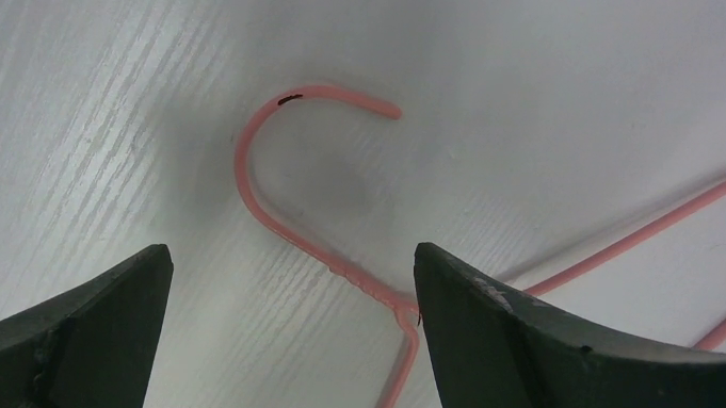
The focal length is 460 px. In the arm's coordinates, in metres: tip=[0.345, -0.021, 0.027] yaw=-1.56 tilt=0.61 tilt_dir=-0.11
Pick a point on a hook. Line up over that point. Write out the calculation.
Hook: at (401, 305)
Going straight down, the gripper lands at: (287, 235)
Error right in the image ≈ 0.044 m
Error up in the image ≈ -0.031 m
Image right, in the arm's axes = (cos(yaw), sin(yaw)) = (cos(-1.56), sin(-1.56)) = (0.011, -1.000)
Image up, in the arm's axes = (-sin(yaw), cos(yaw)) = (1.000, 0.011)
Move = error right × image right + error up × image up = 0.044 × (0.011, -1.000) + (-0.031) × (1.000, 0.011) = (-0.031, -0.044) m
New position = tip + move = (0.345, -0.021) + (-0.031, -0.044) = (0.314, -0.065) m
Distance to move = √((-0.031)² + (-0.044)²) = 0.054 m
Lined up before the move (within 0.02 m)? 0.054 ≥ 0.02, so no
